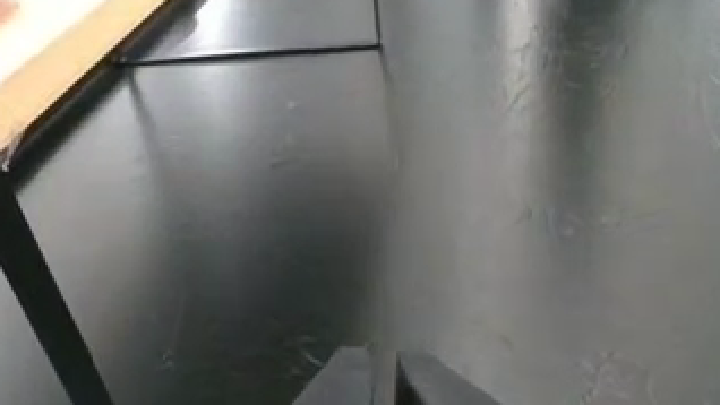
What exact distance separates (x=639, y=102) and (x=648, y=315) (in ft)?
0.551

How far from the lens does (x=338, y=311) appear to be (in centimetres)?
29.4

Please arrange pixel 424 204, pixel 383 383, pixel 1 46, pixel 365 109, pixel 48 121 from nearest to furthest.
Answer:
1. pixel 1 46
2. pixel 383 383
3. pixel 424 204
4. pixel 365 109
5. pixel 48 121

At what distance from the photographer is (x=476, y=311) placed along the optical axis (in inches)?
11.16

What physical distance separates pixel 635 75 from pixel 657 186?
115 mm

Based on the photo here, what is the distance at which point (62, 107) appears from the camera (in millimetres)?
513

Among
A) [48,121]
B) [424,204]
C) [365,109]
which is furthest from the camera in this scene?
[48,121]

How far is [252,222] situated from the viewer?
0.356 meters

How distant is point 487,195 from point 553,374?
0.114m

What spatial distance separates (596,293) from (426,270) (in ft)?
0.221

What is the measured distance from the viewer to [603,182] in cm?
34.5

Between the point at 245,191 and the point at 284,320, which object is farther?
the point at 245,191

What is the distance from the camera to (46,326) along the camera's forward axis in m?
0.153

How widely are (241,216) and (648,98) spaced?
0.226 m

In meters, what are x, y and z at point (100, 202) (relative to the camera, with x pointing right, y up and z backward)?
(-0.143, 0.000, -0.394)

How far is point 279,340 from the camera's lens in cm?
28.3

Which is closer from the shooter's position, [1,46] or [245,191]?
[1,46]

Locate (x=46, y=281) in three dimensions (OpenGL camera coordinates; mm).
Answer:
(-66, -17, -149)

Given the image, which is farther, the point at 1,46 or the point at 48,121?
the point at 48,121

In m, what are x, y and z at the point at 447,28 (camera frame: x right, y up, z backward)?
(0.060, 0.121, -0.528)

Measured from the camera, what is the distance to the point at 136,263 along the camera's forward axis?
0.341 meters

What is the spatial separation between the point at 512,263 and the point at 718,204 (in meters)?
0.093

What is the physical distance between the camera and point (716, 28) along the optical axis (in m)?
0.467
